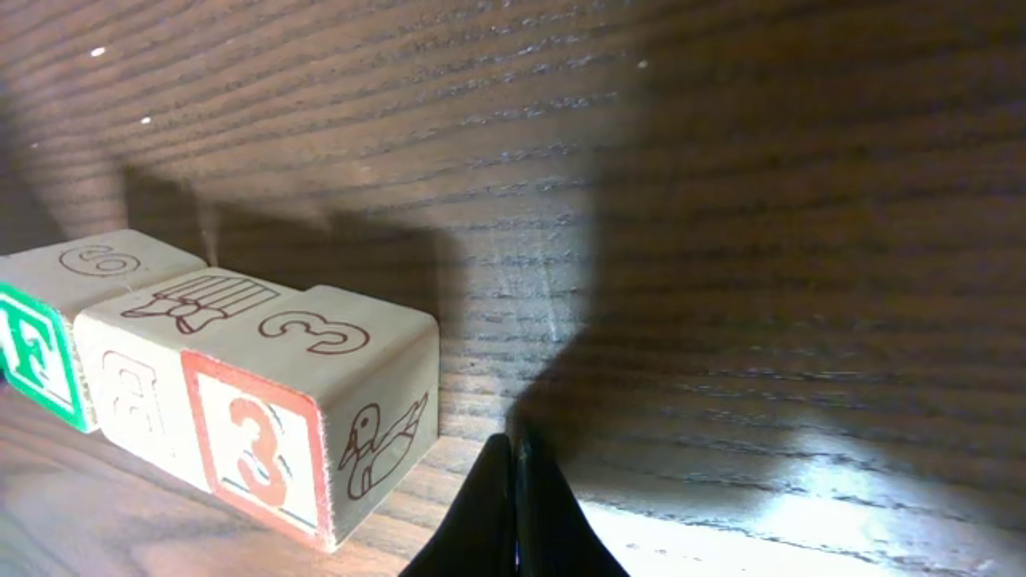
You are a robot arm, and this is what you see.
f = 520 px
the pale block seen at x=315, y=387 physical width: 1.6 in.
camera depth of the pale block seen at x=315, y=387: 2.9 in.
